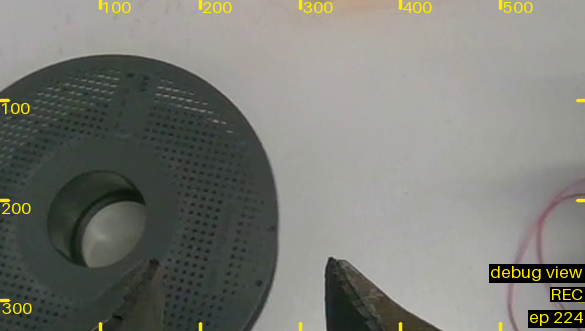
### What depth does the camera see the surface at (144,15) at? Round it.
45 centimeters

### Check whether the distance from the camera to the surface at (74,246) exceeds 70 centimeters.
No

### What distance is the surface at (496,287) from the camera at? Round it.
37 centimeters

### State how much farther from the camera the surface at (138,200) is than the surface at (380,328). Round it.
30 centimeters

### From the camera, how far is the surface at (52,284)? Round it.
31 centimeters

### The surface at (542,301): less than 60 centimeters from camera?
Yes

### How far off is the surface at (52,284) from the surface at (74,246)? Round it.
5 centimeters

